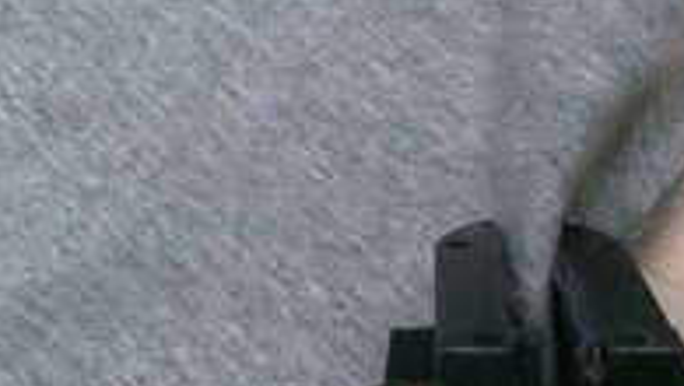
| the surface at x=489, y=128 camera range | 111 mm |
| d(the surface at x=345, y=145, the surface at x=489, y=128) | 23 mm |
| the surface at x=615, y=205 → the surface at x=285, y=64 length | 63 mm |
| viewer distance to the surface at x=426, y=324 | 99 mm |
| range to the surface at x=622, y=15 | 96 mm |
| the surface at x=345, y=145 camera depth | 120 mm |
